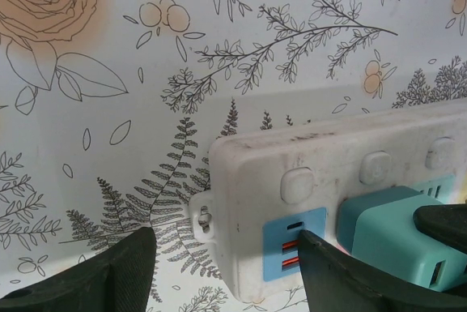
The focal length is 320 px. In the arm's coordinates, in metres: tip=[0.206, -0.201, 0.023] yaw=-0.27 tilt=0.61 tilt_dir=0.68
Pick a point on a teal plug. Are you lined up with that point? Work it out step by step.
Teal plug: pixel (392, 235)
Going straight down, the gripper lands at: (225, 235)
Gap right in the picture: about 0.054 m
Gap up in the picture: about 0.012 m
Picture right, in the arm's axes = (cos(yaw), sin(yaw)) = (cos(-0.27), sin(-0.27)) = (0.964, -0.267)
Picture up, in the arm's axes = (-sin(yaw), cos(yaw)) = (0.267, 0.964)
Move = gap right * picture right + gap up * picture up = 0.054 * (0.964, -0.267) + 0.012 * (0.267, 0.964) = (0.055, -0.003) m
Target = tip + move = (0.206, -0.201) + (0.055, -0.003) = (0.261, -0.204) m
Length of the move = sqrt(0.055^2 + (-0.003)^2) = 0.055 m
Lined up (within 0.02 m)? 0.055 >= 0.02, so no
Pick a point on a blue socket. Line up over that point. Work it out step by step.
Blue socket: pixel (290, 243)
Going straight down, the gripper lands at: (225, 235)
Gap right in the picture: about 0.029 m
Gap up in the picture: about -0.003 m
Picture right, in the arm's axes = (cos(yaw), sin(yaw)) = (cos(-0.27), sin(-0.27)) = (0.964, -0.267)
Picture up, in the arm's axes = (-sin(yaw), cos(yaw)) = (0.267, 0.964)
Move = gap right * picture right + gap up * picture up = 0.029 * (0.964, -0.267) + (-0.003) * (0.267, 0.964) = (0.027, -0.011) m
Target = tip + move = (0.206, -0.201) + (0.027, -0.011) = (0.233, -0.212) m
Length of the move = sqrt(0.027^2 + (-0.011)^2) = 0.029 m
Lined up before the move (within 0.02 m)? 0.029 >= 0.02, so no
